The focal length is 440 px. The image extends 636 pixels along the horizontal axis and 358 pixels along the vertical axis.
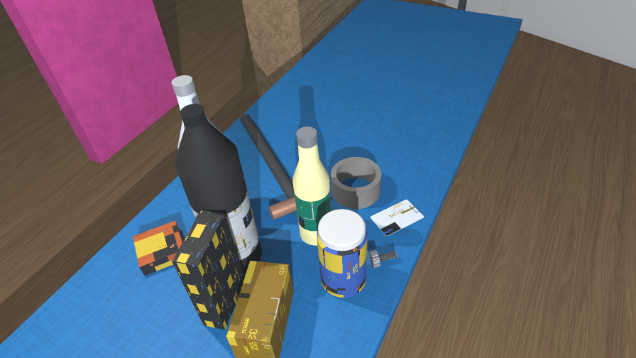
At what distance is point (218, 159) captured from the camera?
586 mm

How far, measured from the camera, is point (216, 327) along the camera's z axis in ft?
2.23

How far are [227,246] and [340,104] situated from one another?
1.839ft

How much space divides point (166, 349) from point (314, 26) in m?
1.34

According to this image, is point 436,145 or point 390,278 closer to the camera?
point 390,278

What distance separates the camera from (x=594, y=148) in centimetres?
218.8

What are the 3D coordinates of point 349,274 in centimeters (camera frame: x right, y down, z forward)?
(4.7, 14.3, 65.5)

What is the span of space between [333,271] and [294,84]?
65.3 centimetres

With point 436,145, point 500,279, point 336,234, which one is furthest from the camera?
point 500,279

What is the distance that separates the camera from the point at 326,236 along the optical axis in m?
0.62

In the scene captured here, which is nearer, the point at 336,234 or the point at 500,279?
the point at 336,234

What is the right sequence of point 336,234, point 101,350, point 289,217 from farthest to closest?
1. point 289,217
2. point 101,350
3. point 336,234

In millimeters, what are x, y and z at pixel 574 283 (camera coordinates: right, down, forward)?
(971, 394, 1659)

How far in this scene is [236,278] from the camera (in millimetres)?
692

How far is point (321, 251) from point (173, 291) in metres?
0.27

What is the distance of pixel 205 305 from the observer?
0.63 metres

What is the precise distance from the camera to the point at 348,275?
65.7cm

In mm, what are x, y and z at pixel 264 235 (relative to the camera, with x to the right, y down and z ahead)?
(-99, 104, 806)

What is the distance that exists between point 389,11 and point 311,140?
994 mm

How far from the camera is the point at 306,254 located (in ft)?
2.52

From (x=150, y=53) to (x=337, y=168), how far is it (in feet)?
6.29

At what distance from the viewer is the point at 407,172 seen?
2.958ft

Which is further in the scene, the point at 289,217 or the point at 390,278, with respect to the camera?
the point at 289,217
